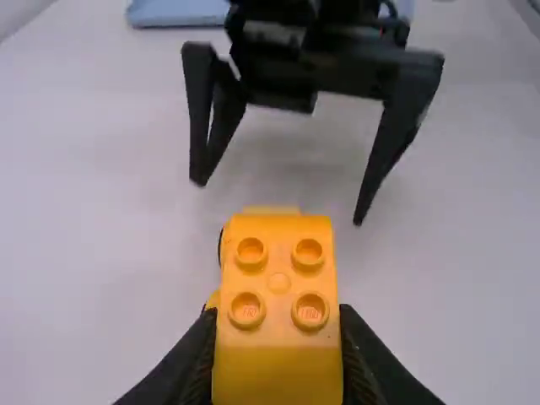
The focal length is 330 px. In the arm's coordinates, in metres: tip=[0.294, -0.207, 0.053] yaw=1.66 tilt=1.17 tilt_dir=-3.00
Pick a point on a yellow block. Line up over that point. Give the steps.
Yellow block: pixel (278, 339)
Spot straight below the gripper: (278, 325)
Offset right in the image ≈ 0.001 m
Offset up in the image ≈ -0.008 m
Image right, in the arm's axes = (cos(yaw), sin(yaw)) = (cos(1.66), sin(1.66)) = (-0.089, 0.996)
Image up, in the arm's axes = (-sin(yaw), cos(yaw)) = (-0.996, -0.089)
Move = offset right × image right + offset up × image up = 0.001 × (-0.089, 0.996) + (-0.008) × (-0.996, -0.089) = (0.008, 0.002) m
Target = tip + move = (0.294, -0.207) + (0.008, 0.002) = (0.302, -0.205) m
Distance to move = √(0.008² + 0.002²) = 0.008 m
Lined up already (within 0.02 m)? 0.008 < 0.02, so yes
